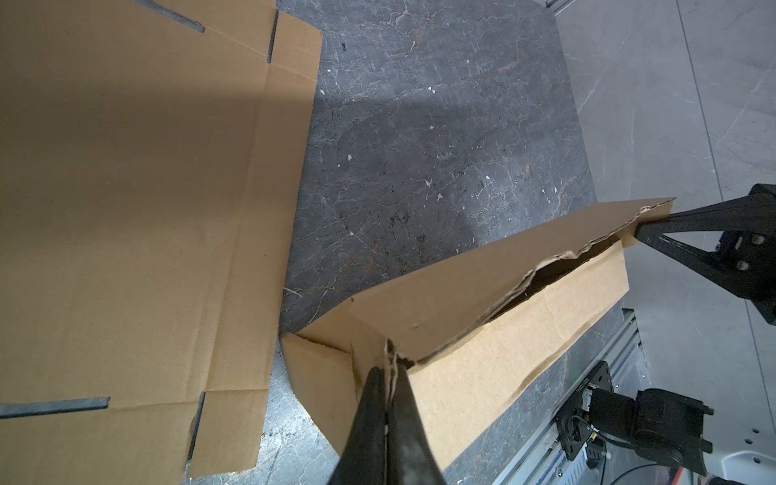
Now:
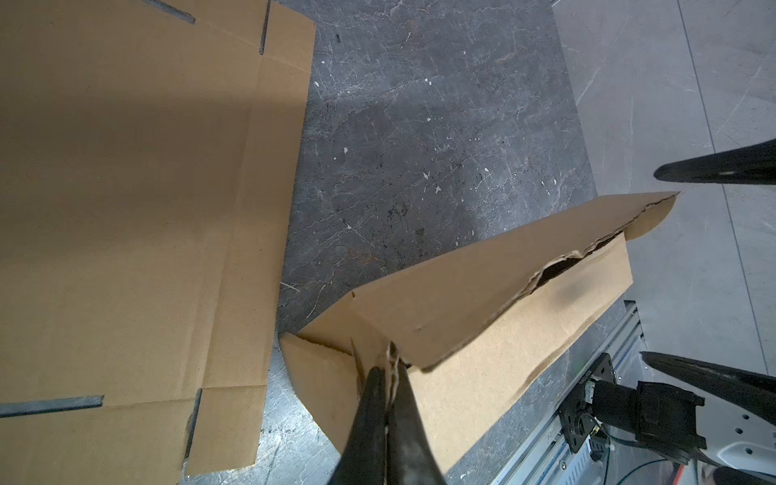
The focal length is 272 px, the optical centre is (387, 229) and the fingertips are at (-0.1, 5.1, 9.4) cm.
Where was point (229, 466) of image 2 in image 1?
[230, 468]
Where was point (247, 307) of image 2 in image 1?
[251, 312]
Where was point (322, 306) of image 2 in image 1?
[323, 311]
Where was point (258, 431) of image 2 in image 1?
[259, 434]
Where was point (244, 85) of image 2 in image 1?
[251, 91]
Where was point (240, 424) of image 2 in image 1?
[242, 427]
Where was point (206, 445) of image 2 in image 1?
[208, 448]
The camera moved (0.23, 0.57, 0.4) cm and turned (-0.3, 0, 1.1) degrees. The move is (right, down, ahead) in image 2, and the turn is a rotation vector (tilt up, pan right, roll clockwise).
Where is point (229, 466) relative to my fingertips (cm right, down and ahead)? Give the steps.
Same point in image 1: (230, 468)
Lens distortion: small
With the camera's turn undone = (230, 468) rotated by (0.3, 0, -1.1) degrees = (235, 468)
Shift in x = 235 − 229 = 6 px, too small to triangulate
Depth ≈ 19.5 cm
Right of the camera ≈ -11.4 cm
Down from the camera ≈ 15.9 cm
Offset = (right, down, depth) − fingertips = (-11.4, 15.9, 19.5) − (-0.1, 5.1, 9.4) = (-11.3, 10.8, 10.1) cm
If I closed now, would that point be between the fingertips? no
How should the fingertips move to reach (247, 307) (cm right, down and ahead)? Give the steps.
Same point in image 1: (251, 312)
Lens distortion: small
With the camera's turn undone = (251, 312) rotated by (0.3, 0, -1.1) degrees = (253, 313)
Shift in x = 253 − 247 = 6 px, too small to triangulate
Depth ≈ 22.1 cm
Right of the camera ≈ -11.4 cm
Down from the camera ≈ 6.0 cm
Offset = (right, down, depth) − fingertips = (-11.4, 6.0, 22.1) − (-0.1, 5.1, 9.4) = (-11.3, 0.9, 12.7) cm
If I closed now, would that point be between the fingertips? no
